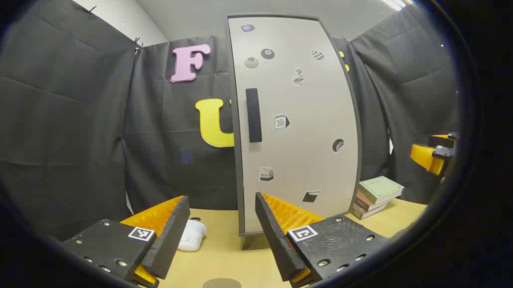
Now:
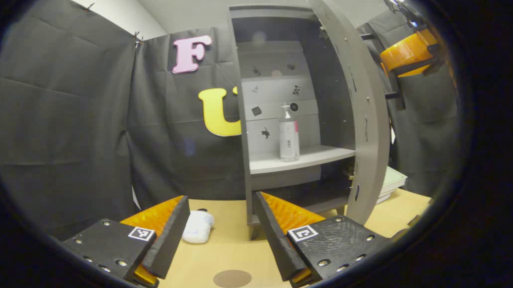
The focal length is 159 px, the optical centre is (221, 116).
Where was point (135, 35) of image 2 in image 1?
[136, 40]
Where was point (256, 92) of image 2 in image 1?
hidden
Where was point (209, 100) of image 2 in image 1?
[206, 110]
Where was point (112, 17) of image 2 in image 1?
[114, 21]
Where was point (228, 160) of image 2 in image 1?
[223, 171]
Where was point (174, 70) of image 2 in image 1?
[172, 79]
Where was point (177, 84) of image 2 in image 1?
[174, 92]
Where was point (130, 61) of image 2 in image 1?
[129, 68]
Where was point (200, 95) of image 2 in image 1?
[197, 105]
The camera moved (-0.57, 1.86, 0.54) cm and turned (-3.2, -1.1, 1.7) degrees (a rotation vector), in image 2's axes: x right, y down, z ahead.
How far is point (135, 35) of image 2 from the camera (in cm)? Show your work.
Match in image 1: (136, 40)
Lens distortion: too large to triangulate
Estimated depth ~ 119.0 cm
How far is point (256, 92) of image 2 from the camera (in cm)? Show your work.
Match in image 1: hidden, so can't triangulate
Estimated depth ~ 77.4 cm
